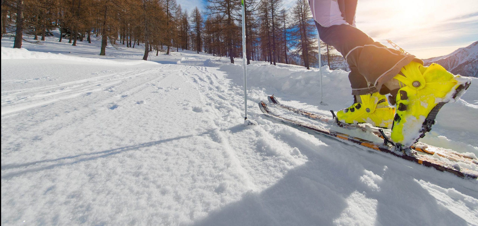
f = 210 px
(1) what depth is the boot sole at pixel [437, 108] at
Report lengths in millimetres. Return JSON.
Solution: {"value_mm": 712}
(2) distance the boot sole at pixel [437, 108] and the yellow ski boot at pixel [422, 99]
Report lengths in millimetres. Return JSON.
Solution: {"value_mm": 54}
